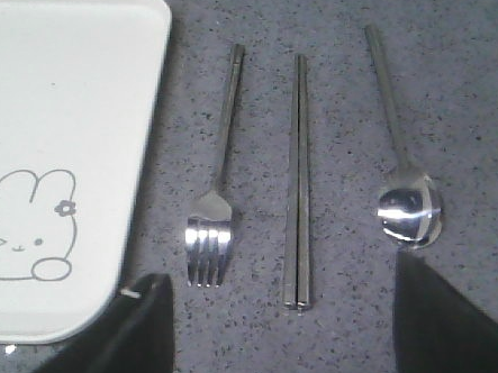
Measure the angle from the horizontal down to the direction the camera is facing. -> 57 degrees
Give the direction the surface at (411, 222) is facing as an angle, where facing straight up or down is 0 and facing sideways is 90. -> 4 degrees
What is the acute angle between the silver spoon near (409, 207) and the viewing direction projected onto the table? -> 8 degrees
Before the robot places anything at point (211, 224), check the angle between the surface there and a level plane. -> 6 degrees
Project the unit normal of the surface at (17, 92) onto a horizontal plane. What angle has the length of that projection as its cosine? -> 90 degrees
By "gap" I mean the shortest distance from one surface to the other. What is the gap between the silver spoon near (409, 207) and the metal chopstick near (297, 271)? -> 4.0 centimeters
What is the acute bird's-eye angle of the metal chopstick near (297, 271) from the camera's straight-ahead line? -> 7 degrees
